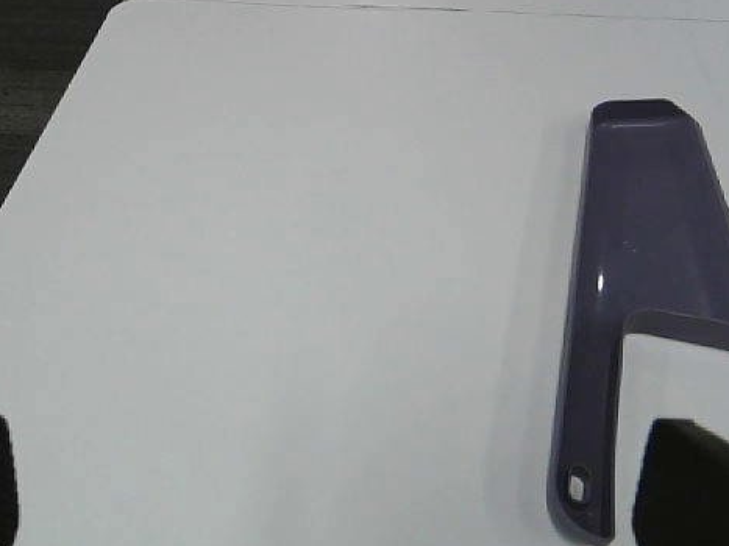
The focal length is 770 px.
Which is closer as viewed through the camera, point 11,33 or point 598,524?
point 598,524

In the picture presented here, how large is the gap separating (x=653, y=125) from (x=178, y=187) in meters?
0.331

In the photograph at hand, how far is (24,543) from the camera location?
35.7 centimetres

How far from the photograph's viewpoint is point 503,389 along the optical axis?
0.421 m

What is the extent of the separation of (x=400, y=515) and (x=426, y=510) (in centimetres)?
1.3

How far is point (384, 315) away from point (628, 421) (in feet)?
0.465

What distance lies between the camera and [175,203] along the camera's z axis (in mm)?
505

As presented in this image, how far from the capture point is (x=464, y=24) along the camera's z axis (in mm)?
649

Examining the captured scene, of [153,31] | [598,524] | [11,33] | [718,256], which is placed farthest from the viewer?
[11,33]

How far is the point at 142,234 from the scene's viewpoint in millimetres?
487

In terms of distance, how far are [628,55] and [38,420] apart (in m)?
0.506

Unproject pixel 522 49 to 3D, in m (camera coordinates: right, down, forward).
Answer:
(0.126, -0.180, 0.627)

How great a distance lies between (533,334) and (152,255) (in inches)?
9.26

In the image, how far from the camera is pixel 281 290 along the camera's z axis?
0.460m

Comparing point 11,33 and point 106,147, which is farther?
point 11,33

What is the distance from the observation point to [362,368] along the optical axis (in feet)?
1.397

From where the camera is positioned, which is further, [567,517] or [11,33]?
[11,33]

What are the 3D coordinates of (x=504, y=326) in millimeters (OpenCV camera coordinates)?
(81, 31, 449)

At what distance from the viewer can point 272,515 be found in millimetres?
370

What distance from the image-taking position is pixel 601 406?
398 mm

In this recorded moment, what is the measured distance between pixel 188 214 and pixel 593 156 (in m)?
0.273

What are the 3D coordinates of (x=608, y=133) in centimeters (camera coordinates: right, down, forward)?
(16.7, -9.6, 53.8)

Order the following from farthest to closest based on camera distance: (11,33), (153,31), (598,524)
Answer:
1. (11,33)
2. (153,31)
3. (598,524)
